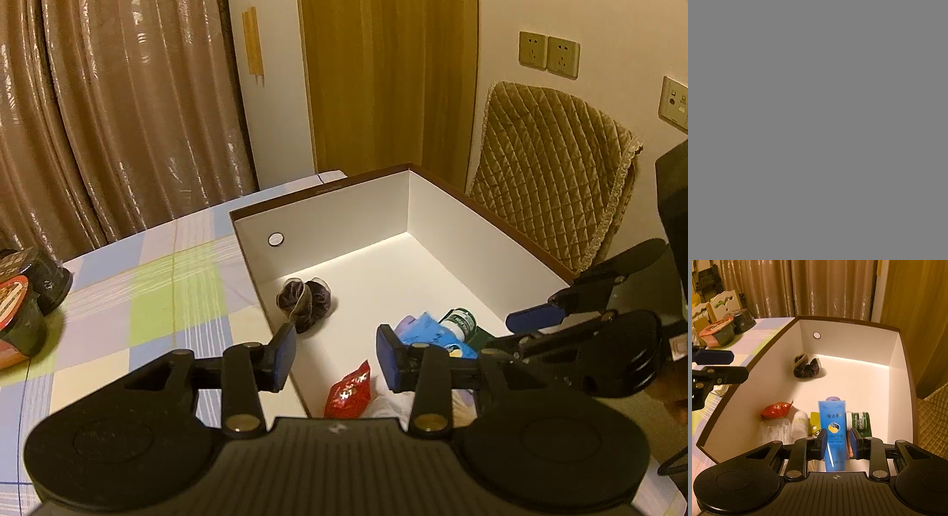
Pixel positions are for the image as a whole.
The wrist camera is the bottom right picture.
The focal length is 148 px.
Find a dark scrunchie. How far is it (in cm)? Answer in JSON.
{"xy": [805, 367], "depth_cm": 31.6}
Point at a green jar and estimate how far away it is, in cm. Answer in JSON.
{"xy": [860, 420], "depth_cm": 23.9}
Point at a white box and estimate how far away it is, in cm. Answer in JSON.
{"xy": [849, 343], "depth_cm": 34.5}
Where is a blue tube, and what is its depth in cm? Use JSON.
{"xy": [834, 431], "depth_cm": 22.4}
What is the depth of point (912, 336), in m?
0.563
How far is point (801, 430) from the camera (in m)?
0.231
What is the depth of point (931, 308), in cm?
43.1
